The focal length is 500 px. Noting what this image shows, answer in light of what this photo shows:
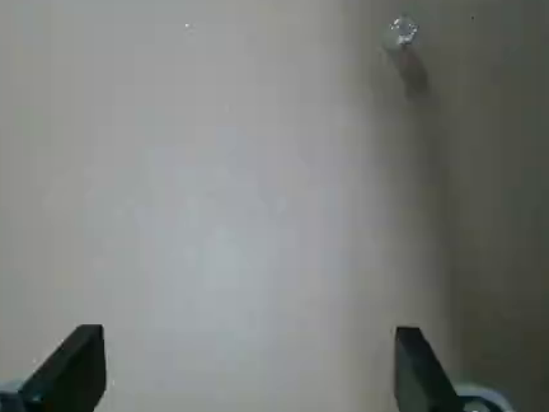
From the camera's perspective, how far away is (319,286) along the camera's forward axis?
634mm

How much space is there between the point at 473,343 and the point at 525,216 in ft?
0.575

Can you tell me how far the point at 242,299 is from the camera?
2.111 feet

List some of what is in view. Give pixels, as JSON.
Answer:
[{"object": "tiny clear glass", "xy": [403, 33]}]

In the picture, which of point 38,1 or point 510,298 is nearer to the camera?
point 38,1

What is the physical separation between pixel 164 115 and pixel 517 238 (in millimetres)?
460

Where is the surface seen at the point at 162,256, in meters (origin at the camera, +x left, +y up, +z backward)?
(0.143, -0.063, -0.636)

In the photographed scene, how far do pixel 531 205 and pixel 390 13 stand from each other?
0.289 metres

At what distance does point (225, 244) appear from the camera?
62.9cm

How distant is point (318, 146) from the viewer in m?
0.596

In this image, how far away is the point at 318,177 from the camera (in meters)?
0.604

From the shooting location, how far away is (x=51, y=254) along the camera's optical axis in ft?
2.114

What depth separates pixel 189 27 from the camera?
0.572 metres

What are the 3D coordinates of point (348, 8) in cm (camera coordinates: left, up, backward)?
(-8.7, 23.0, -55.9)

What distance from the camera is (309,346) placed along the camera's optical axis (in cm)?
65.3

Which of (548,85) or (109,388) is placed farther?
(109,388)

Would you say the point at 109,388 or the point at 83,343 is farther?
the point at 109,388

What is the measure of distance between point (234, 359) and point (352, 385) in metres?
0.159
